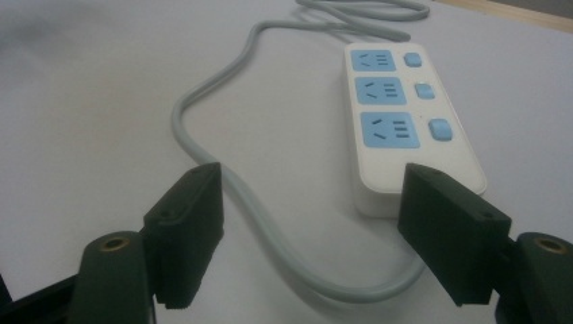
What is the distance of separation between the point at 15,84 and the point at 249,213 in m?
0.292

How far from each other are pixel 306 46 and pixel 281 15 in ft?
0.276

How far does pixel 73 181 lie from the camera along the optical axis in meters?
0.212

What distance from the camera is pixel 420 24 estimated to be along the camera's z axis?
0.342m

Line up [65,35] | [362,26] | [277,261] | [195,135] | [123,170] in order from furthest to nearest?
[65,35], [362,26], [195,135], [123,170], [277,261]

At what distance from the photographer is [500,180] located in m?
0.198

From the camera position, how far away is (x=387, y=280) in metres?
0.160

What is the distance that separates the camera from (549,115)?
23.5cm

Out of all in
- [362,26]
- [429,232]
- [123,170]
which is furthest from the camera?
[362,26]

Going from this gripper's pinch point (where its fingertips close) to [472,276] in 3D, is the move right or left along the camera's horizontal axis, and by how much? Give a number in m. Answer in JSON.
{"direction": "right", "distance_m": 0.036}

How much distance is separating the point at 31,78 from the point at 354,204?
34.4cm

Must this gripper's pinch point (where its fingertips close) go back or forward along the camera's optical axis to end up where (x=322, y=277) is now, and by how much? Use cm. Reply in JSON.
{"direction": "forward", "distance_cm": 5.0}

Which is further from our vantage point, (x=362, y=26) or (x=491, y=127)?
(x=362, y=26)

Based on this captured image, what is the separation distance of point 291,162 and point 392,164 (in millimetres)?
73

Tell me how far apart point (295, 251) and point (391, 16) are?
0.312m

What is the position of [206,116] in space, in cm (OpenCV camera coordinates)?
(-6.8, -3.9, 25.2)

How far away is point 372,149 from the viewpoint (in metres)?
0.181

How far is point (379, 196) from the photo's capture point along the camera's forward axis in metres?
0.166

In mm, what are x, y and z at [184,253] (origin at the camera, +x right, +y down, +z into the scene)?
(-24, 21, 69)

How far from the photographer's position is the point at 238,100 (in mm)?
264

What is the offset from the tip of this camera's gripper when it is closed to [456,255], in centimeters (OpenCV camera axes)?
(3.4, 1.7, -3.9)

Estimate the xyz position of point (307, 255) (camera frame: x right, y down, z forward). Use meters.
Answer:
(0.012, 0.055, 0.171)

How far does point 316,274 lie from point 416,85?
0.509 feet

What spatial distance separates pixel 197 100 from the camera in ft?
0.875

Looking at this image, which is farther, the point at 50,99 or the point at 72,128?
the point at 50,99

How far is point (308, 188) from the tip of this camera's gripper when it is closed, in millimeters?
89
